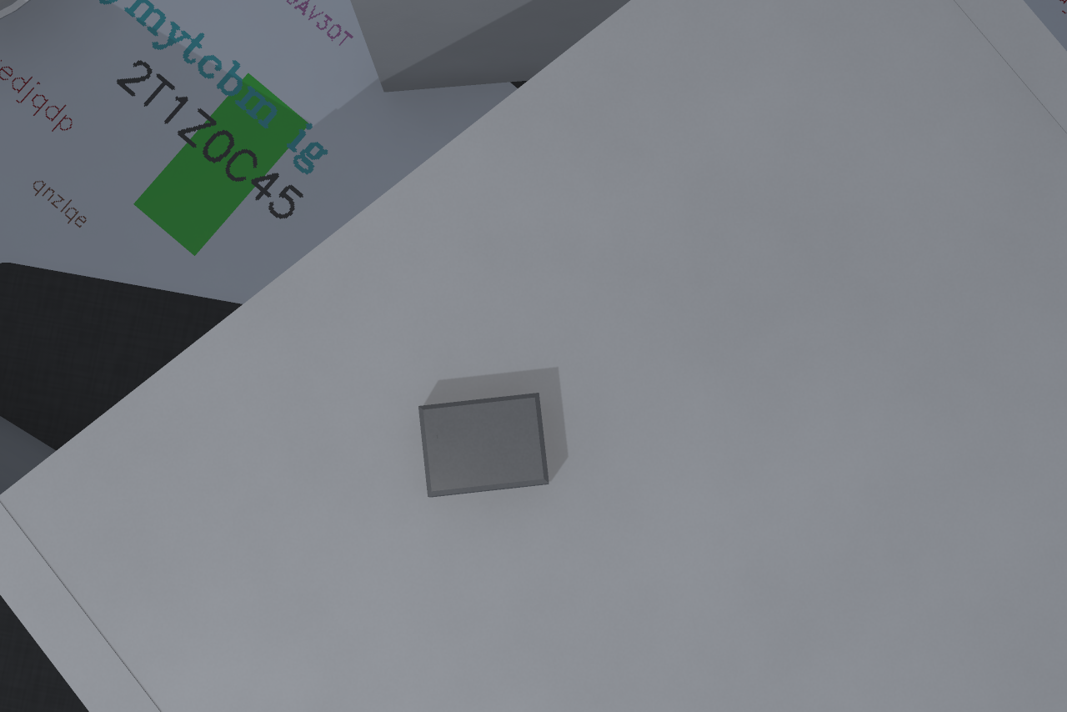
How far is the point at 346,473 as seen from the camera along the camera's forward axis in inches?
19.76

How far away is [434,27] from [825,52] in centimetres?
21.6

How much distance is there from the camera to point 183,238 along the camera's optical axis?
774mm

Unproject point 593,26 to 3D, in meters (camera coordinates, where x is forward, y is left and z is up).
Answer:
(0.702, -0.024, 0.130)

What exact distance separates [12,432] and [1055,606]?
1.427 ft

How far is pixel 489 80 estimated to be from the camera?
30.38 inches

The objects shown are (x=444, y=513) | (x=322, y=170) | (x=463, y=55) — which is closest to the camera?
(x=444, y=513)

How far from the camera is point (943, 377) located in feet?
1.652

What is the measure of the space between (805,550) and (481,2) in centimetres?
26.3

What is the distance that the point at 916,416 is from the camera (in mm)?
502

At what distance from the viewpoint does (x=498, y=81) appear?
0.774m

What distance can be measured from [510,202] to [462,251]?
0.78 inches

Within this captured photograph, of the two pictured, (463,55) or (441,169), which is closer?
(441,169)

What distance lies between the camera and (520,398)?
1.612 feet

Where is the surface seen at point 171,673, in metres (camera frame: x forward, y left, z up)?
(0.497, 0.101, -0.089)

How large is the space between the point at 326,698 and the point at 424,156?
336 millimetres

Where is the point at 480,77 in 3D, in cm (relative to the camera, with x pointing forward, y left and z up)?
(76.5, 2.3, 12.0)

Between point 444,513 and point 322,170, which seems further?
point 322,170

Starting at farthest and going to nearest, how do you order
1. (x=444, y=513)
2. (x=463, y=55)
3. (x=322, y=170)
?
1. (x=322, y=170)
2. (x=463, y=55)
3. (x=444, y=513)

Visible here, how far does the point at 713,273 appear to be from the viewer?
507 millimetres

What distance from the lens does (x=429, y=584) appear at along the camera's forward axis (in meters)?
0.499

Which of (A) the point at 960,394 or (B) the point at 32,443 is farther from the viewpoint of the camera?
(B) the point at 32,443

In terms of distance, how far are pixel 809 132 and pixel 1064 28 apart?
1.053ft
